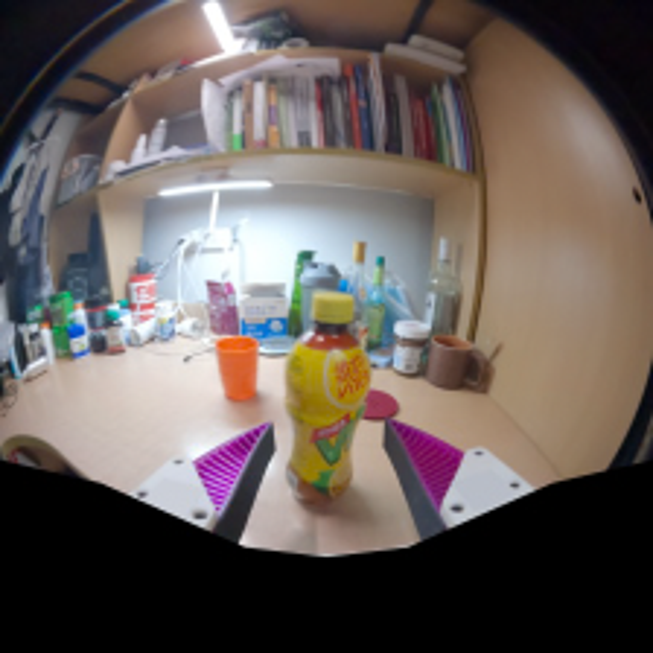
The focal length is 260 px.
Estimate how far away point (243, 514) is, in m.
0.08
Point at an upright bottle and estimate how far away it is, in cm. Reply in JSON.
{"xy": [327, 395], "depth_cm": 17.0}
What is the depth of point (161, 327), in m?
0.58
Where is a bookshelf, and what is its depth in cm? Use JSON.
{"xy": [322, 118], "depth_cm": 43.1}
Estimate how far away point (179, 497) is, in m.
0.06
